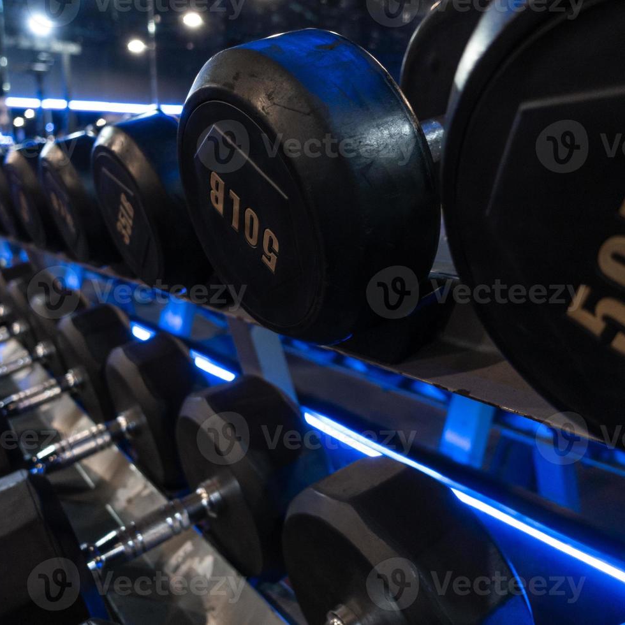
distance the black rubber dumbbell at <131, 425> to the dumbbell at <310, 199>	39.8cm
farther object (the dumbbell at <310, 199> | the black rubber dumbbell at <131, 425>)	The black rubber dumbbell
